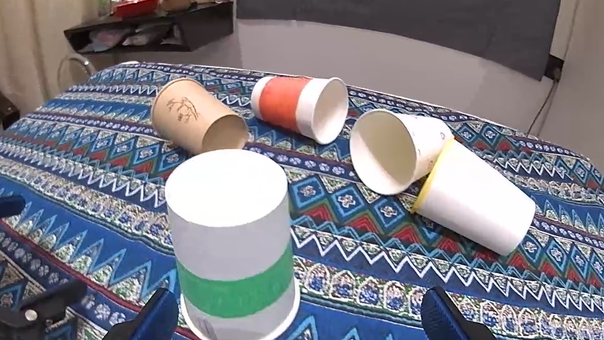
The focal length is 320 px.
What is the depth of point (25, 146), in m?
0.320
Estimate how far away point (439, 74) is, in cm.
95.3
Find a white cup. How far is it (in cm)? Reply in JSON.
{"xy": [395, 149], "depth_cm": 26.4}
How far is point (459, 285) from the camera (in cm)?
20.2
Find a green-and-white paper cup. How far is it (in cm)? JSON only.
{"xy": [228, 212], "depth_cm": 12.0}
